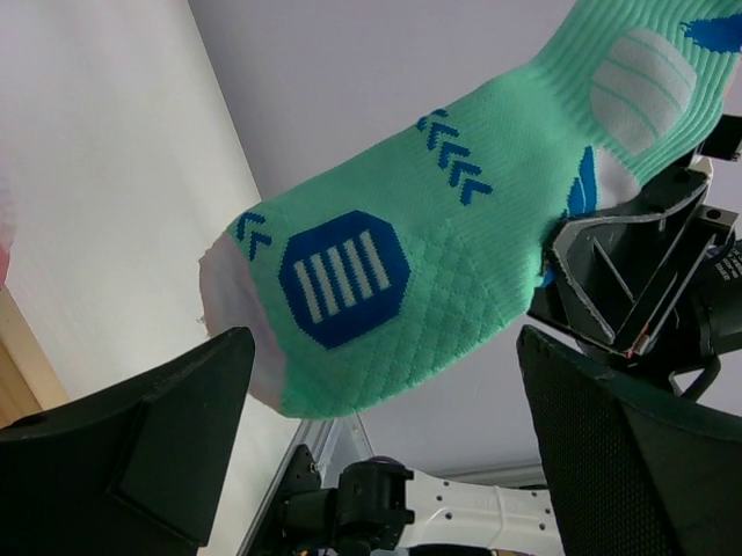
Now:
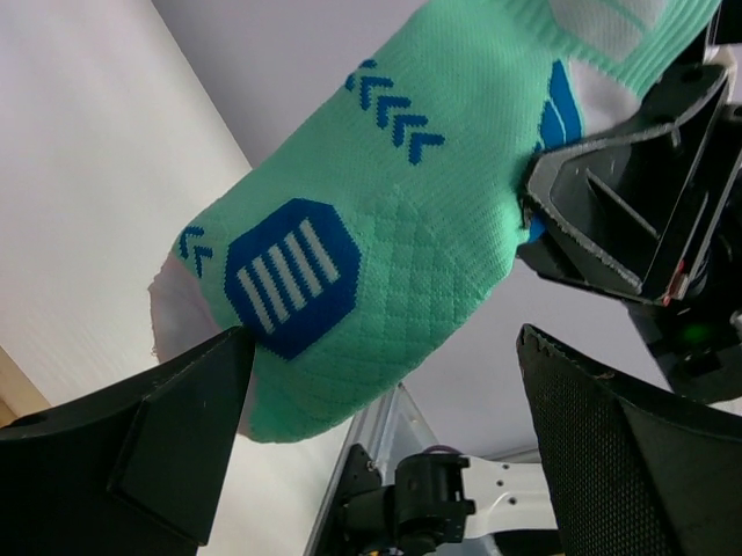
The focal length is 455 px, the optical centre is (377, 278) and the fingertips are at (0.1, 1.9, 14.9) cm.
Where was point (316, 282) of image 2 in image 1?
[368, 287]
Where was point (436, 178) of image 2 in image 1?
[481, 221]
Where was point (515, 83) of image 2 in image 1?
[555, 158]
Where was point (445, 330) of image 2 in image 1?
[469, 347]
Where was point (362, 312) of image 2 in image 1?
[404, 319]
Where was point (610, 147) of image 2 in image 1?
[615, 223]
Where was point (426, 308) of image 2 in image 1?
[457, 326]
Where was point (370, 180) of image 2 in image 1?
[425, 209]
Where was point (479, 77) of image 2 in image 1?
[528, 146]
